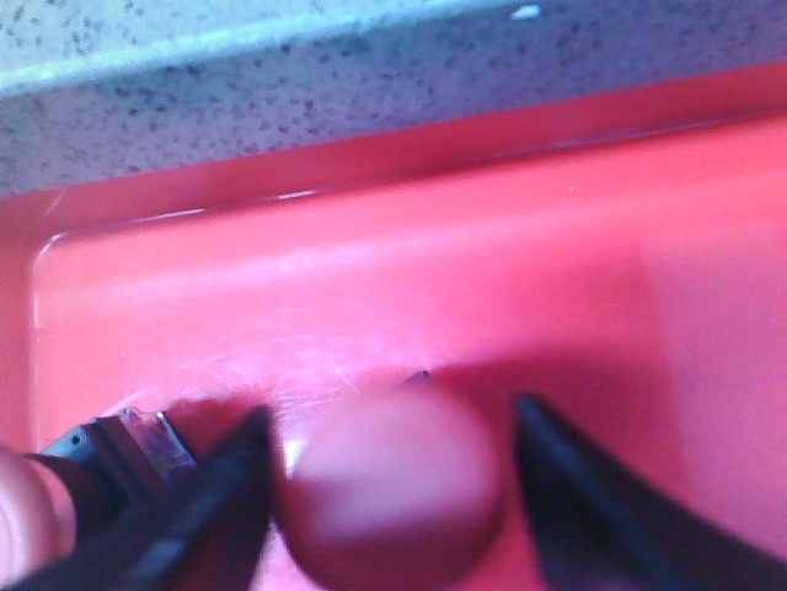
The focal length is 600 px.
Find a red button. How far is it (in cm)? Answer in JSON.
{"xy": [391, 484], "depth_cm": 9.2}
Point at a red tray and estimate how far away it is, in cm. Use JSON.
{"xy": [492, 272], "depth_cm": 17.4}
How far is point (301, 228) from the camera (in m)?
0.181
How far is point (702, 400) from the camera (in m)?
0.164
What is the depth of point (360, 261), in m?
0.178
